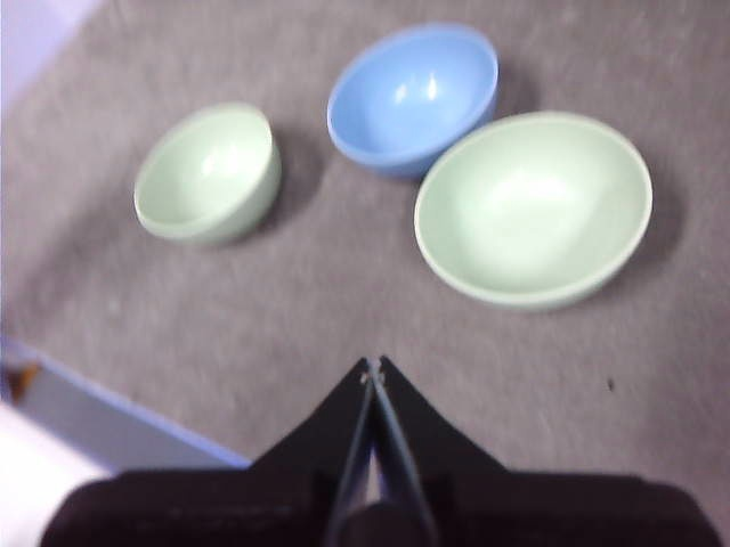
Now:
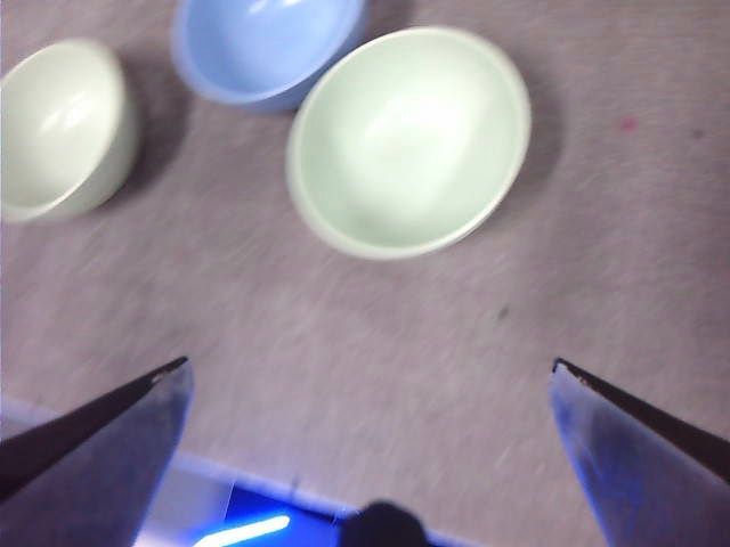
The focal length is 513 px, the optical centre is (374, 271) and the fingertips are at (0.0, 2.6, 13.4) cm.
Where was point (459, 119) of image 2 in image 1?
[578, 198]
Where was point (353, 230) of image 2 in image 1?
[462, 276]
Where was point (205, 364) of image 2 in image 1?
[301, 385]
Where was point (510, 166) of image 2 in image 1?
[633, 236]
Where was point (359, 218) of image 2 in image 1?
[470, 269]
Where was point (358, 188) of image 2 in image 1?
[472, 246]
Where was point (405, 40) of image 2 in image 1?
[533, 125]
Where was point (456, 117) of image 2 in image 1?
[576, 197]
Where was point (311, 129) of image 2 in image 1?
[434, 189]
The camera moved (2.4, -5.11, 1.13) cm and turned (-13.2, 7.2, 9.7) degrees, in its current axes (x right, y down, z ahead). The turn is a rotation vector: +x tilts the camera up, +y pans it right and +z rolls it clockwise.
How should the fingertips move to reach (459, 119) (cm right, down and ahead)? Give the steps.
Match in image 1: (578, 198)
Lens distortion: small
Corrected for the turn = (578, 198) rotated by (13.2, -7.2, -9.7) degrees = (492, 47)
Parallax in y = 47 - 119 = -72 px
Pixels from centre = 47 - 271 = -224 px
Depth = (focal length * move down - pixels from centre * move ahead) / parallax = (513 * (-5.11) - (-224) * 1.13) / (-72) = (-2621.43 - (-253.12)) / (-72) = -2368.31 / (-72) = 32.9 cm
Right of the camera = (x - centre x) * depth / focal length = (459 - 374) * 32.9 / 513 = 5.5 cm
Down from the camera = (y - centre y) * depth / focal length = (119 - 271) * 32.9 / 513 = -9.7 cm
From the fingertips = (right, down, depth) - fingertips = (5.5, -9.7, 32.9) - (0.0, 2.6, 13.4) = (5.5, -12.3, 19.5) cm
If I closed now, would that point be between the fingertips? no
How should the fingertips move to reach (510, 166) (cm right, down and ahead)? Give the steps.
Match in image 1: (633, 236)
Lens distortion: small
Corrected for the turn = (633, 236) rotated by (13.2, -7.2, -9.7) degrees = (548, 80)
Parallax in y = 80 - 166 = -86 px
Pixels from centre = 80 - 271 = -191 px
Depth = (focal length * move down - pixels from centre * move ahead) / parallax = (513 * (-5.11) - (-191) * 1.13) / (-86) = (-2621.43 - (-215.83)) / (-86) = -2405.6 / (-86) = 28.0 cm
Right of the camera = (x - centre x) * depth / focal length = (510 - 374) * 28.0 / 513 = 7.4 cm
Down from the camera = (y - centre y) * depth / focal length = (166 - 271) * 28.0 / 513 = -5.7 cm
From the fingertips = (right, down, depth) - fingertips = (7.4, -5.7, 28.0) - (0.0, 2.6, 13.4) = (7.4, -8.3, 14.6) cm
If I closed now, would that point be between the fingertips? no
